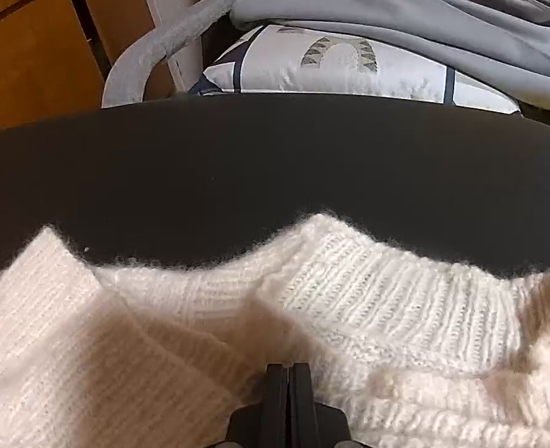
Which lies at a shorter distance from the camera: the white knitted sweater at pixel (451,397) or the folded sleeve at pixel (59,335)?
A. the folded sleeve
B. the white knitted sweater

B

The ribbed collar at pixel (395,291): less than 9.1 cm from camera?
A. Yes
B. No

B

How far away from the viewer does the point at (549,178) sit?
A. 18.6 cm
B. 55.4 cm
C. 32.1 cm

A

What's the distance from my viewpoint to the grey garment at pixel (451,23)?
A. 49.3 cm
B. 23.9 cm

A

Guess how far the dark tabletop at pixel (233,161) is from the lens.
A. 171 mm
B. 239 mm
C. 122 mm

B

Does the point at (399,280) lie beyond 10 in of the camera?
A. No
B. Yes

A

